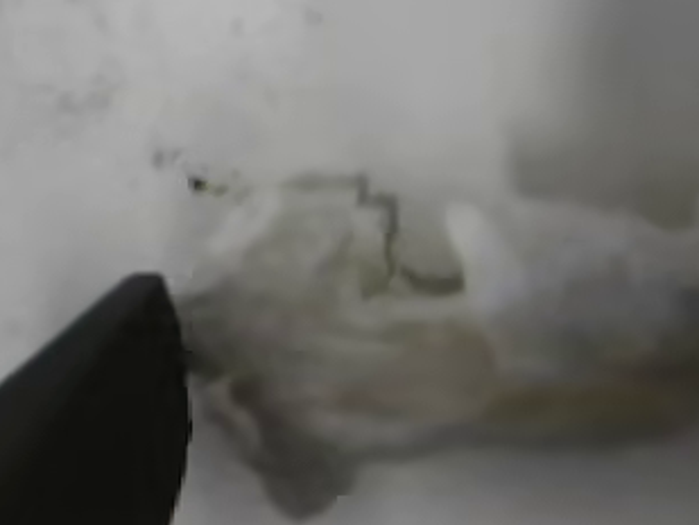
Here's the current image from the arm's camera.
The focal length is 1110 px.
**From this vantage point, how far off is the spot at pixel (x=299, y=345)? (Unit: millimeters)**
125 millimeters

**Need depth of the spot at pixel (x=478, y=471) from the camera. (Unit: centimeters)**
14.0 centimeters

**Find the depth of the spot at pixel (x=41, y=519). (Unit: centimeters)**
9.0 centimeters

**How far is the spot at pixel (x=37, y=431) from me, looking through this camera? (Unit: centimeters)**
9.2 centimeters

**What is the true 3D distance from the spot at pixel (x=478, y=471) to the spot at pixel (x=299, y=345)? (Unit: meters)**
0.031 meters

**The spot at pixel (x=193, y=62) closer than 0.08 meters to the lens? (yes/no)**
no

